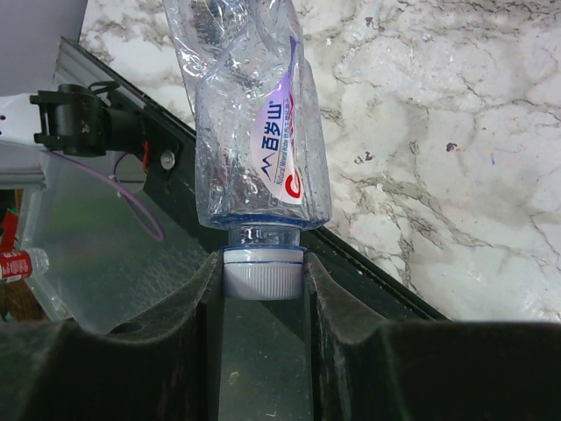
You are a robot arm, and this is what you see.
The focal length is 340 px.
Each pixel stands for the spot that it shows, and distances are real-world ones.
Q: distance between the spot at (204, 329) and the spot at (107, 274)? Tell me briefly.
Close to 65.4 centimeters.
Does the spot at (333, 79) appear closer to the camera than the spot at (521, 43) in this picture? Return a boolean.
false
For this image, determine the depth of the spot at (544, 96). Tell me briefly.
Roughly 27.7 centimeters.
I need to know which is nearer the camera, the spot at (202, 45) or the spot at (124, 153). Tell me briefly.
The spot at (202, 45) is nearer.
